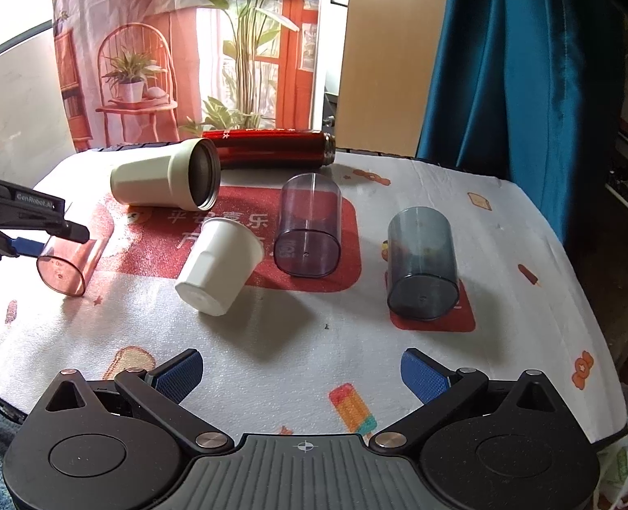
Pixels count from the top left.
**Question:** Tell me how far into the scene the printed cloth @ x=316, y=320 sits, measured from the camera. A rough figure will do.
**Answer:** about 0.26 m

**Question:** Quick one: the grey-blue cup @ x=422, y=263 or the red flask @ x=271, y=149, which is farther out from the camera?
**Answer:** the red flask

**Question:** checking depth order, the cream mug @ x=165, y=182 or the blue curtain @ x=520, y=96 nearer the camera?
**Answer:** the cream mug

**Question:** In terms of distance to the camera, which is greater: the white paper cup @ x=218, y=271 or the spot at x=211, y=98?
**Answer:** the spot at x=211, y=98

